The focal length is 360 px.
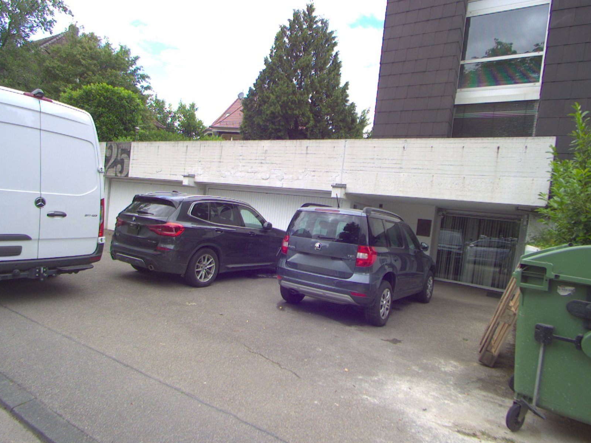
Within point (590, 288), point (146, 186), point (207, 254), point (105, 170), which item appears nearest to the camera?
point (590, 288)

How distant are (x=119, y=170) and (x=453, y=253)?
40.3 feet

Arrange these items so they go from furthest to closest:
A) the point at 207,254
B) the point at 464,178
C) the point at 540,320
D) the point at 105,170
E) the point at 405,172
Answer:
the point at 405,172
the point at 464,178
the point at 207,254
the point at 105,170
the point at 540,320

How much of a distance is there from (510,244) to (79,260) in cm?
1021

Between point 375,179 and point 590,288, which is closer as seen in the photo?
point 590,288

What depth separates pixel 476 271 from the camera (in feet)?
34.3

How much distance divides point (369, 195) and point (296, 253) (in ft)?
14.1

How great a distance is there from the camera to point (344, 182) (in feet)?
30.8

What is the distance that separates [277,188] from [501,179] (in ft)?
18.1

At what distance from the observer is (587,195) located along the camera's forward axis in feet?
12.7

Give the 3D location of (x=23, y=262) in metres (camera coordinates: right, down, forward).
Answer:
(-3.43, 0.49, 4.51)

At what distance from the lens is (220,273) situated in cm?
701

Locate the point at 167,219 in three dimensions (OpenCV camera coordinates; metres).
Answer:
(-2.15, -0.03, 6.09)

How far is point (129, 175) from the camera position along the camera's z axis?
13737 mm

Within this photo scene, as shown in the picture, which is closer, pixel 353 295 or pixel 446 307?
pixel 353 295

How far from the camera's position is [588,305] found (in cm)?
251

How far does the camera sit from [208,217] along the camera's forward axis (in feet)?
22.7

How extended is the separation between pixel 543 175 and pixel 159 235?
7379mm

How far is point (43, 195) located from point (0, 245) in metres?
0.76

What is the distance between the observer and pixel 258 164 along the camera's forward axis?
425 inches

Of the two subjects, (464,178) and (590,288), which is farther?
(464,178)

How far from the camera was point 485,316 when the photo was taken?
6.76 m

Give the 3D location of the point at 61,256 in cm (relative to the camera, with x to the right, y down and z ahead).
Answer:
(-320, 46, 492)
